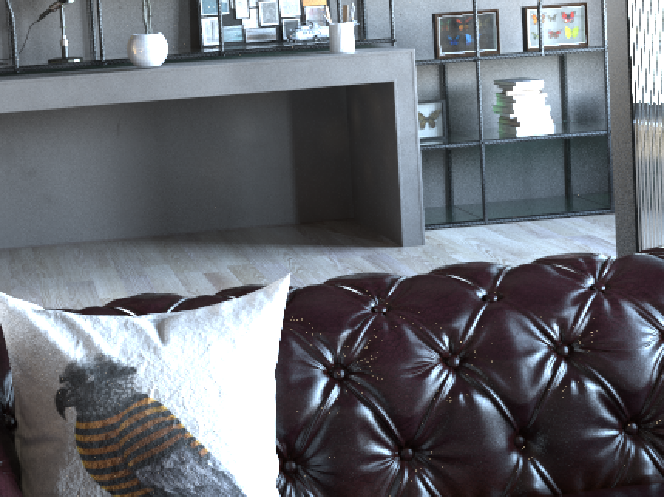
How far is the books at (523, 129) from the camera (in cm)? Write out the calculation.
Edges: (499, 129), (554, 131)
Real span: about 27.3 cm
Span in pixels = sqrt((554 - 499)^2 + (131 - 129)^2) = 55 px
Focal length: about 1370 px
Distance from the camera = focal length * real span / span in pixels = 1370 * 27.3 / 55 = 680.0 cm
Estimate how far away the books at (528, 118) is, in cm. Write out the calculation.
Edges: (498, 118), (552, 119)
Real span: about 26.2 cm
Span in pixels = sqrt((552 - 498)^2 + (119 - 118)^2) = 54 px
Distance from the camera = focal length * real span / span in pixels = 1370 * 26.2 / 54 = 664.7 cm
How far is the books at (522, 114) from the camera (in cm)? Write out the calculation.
Edges: (494, 114), (550, 113)
Real span: about 27.5 cm
Span in pixels = sqrt((550 - 494)^2 + (114 - 113)^2) = 56 px
Distance from the camera = focal length * real span / span in pixels = 1370 * 27.5 / 56 = 672.8 cm
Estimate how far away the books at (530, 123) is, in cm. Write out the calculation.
Edges: (498, 121), (554, 125)
Real span: about 27.1 cm
Span in pixels = sqrt((554 - 498)^2 + (125 - 121)^2) = 56 px
Distance from the camera = focal length * real span / span in pixels = 1370 * 27.1 / 56 = 663.0 cm
